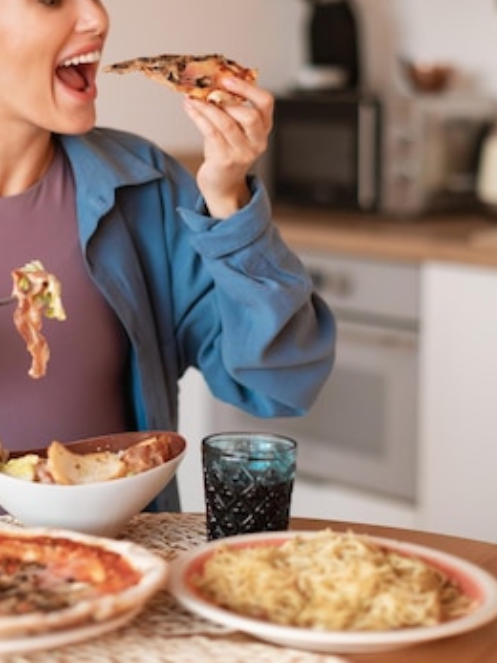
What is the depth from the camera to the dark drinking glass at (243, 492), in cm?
134.5
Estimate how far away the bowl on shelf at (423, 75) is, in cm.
374.0
